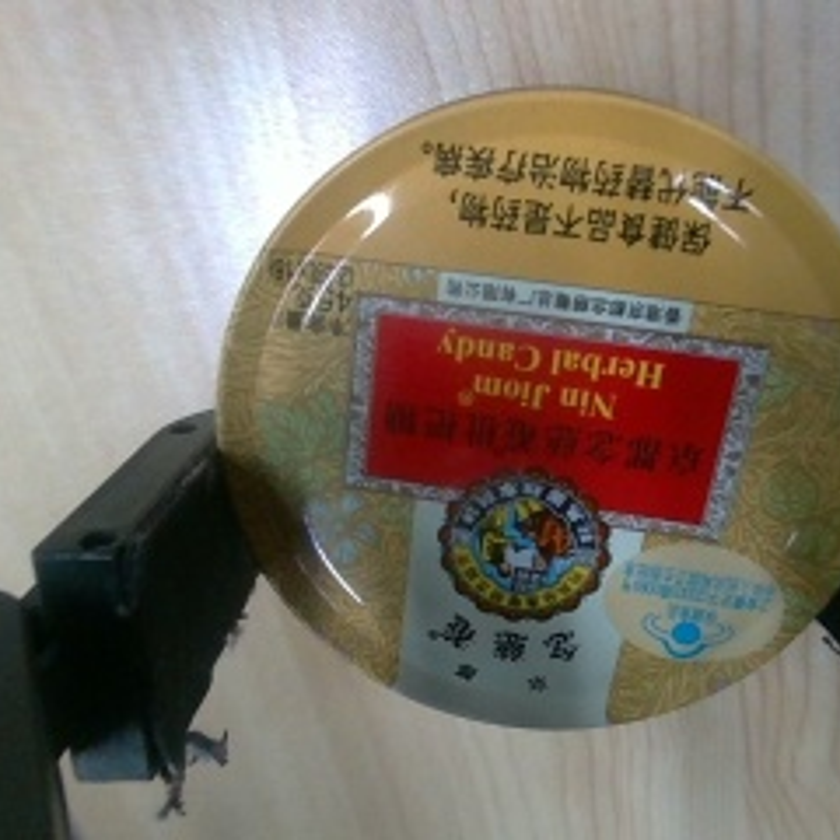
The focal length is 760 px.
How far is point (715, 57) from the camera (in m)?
0.113
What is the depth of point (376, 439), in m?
0.081
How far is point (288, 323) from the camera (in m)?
0.079
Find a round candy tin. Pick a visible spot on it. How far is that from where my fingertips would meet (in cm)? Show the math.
Where the fingertips would meet: at (509, 478), depth ≈ 11.2 cm
Round candy tin: at (558, 376), depth ≈ 7.6 cm
Forward = object depth - fingertip depth = 7.6 - 11.2 = -3.6 cm
Right of the fingertips ≈ 0.2 cm
Down from the fingertips ≈ -1.3 cm
Distance = √(forward² + right² + down²) = √((-3.6)² + 0.2² + (-1.3)²) = 3.8 cm
